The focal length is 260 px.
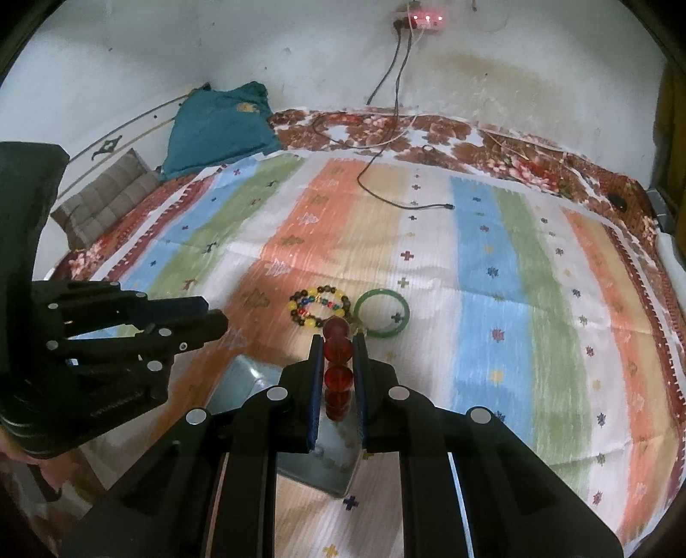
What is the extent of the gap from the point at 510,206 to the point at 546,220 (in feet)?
0.344

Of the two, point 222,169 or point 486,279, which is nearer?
point 486,279

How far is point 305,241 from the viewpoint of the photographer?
1.432 feet

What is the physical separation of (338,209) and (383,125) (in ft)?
1.667

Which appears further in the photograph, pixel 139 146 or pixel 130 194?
pixel 139 146

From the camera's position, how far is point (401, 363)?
289 mm

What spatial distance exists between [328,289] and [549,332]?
336mm

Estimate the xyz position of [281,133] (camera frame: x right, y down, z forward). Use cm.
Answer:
(-21.0, -51.0, 79.6)

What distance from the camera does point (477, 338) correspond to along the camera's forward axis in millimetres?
300

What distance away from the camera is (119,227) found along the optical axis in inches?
20.41

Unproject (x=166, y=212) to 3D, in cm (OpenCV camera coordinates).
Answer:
(-44.6, -17.5, 54.6)

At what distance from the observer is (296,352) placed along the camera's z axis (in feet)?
0.996

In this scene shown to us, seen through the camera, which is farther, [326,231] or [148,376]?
[326,231]

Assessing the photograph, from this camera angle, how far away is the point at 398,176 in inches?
22.86

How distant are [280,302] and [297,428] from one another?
0.973 ft

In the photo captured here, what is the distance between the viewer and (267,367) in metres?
0.230

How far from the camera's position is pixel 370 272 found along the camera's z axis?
15.13 inches
